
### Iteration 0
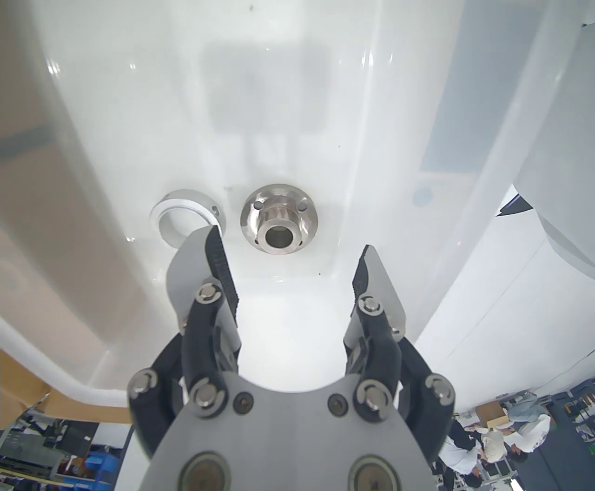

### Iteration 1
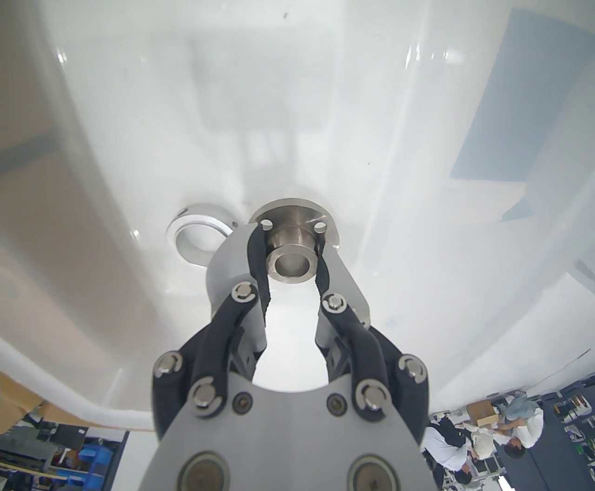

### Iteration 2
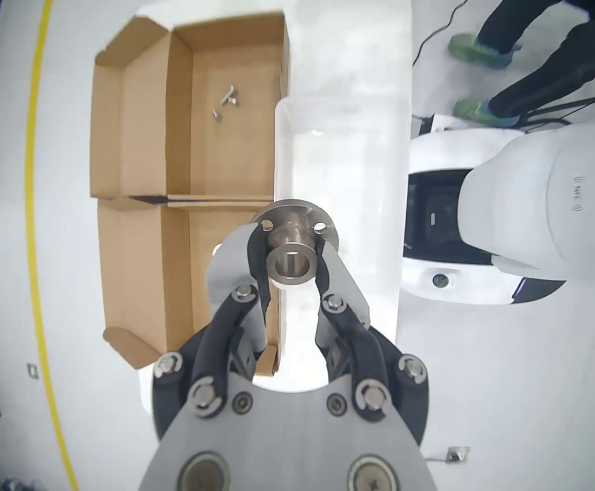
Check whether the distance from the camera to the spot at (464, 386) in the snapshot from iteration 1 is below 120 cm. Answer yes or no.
No

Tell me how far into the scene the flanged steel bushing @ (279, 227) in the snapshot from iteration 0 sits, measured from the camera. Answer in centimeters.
Approx. 15.2 cm

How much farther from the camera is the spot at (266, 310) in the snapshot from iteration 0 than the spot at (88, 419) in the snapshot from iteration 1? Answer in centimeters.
11.4 cm

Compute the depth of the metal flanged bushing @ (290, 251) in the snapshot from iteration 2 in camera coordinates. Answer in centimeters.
Approx. 11.9 cm

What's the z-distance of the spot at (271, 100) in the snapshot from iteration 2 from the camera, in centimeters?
Approx. 42.9 cm

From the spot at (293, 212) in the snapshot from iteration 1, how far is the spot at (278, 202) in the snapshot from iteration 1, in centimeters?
Approx. 1.2 cm

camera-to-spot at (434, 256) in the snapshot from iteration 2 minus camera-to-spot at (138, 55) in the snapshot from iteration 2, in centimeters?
Approx. 31.1 cm

